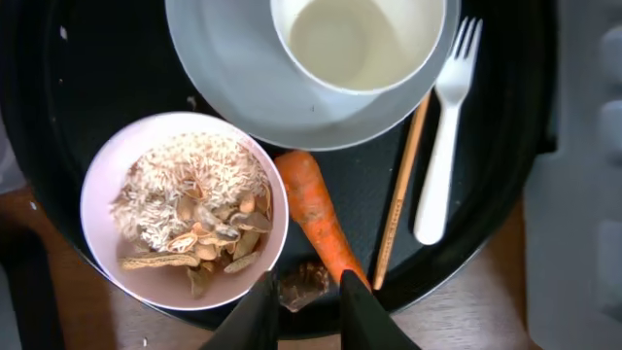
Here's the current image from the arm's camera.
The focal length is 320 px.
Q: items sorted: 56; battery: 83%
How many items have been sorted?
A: 56 items
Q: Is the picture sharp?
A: It is somewhat soft and slightly blurry, though the main objects are still recognisable.
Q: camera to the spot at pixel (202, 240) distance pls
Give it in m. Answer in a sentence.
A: It's roughly 0.204 m from the lens.
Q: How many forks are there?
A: One fork
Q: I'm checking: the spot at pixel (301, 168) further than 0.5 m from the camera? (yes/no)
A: No.
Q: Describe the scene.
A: A dark round tray holds a pale grey plate with a cream cup on it, and a pinkish bowl of shredded pale bits and brown pieces that look like peanuts. An orange carrot, a thin wooden stick, a white fork and a small dark brown wrinkled item lie beside them. Dark gripper fingers reach in from the bottom edge.
